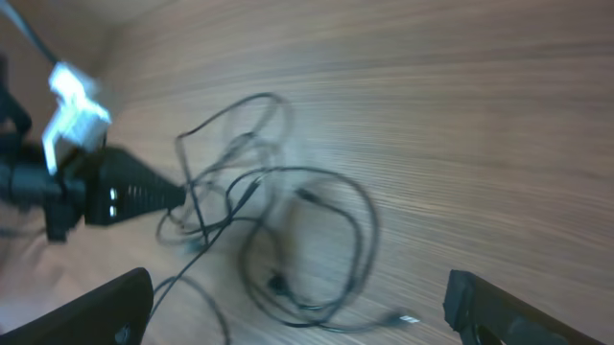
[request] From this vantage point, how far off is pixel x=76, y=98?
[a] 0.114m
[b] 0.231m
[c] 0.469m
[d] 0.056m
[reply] b
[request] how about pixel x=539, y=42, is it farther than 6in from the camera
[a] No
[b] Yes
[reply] b
